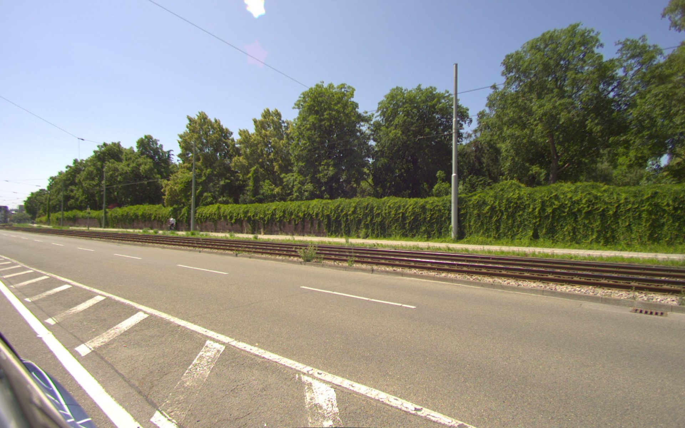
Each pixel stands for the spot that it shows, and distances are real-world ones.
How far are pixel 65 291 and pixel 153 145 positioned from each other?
73.2 meters

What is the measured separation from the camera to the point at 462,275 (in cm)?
1013

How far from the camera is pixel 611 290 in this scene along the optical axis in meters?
7.40

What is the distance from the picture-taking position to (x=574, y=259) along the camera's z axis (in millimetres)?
13262

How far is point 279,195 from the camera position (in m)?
45.3

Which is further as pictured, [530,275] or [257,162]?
[257,162]

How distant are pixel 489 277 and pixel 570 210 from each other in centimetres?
1084

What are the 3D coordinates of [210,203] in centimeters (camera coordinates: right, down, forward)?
(-1514, -111, 4252)

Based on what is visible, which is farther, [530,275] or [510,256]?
[510,256]

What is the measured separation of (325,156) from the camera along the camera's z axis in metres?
32.3

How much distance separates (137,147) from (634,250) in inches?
3027

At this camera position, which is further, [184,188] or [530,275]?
[184,188]

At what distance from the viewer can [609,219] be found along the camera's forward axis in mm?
16541

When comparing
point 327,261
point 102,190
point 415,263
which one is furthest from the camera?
point 102,190

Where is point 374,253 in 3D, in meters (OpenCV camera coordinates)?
(1.70, 1.78, 16.07)

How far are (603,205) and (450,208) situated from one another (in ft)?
24.5

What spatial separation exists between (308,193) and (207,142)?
20985 millimetres

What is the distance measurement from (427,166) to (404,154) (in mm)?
2352

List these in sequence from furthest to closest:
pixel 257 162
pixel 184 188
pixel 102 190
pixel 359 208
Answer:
pixel 102 190
pixel 257 162
pixel 184 188
pixel 359 208

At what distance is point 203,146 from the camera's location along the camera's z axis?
45988mm

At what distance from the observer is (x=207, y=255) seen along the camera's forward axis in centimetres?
1606

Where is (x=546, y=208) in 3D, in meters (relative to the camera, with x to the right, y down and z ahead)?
(10.68, -0.22, 18.20)

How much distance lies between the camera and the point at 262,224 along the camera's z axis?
3351cm
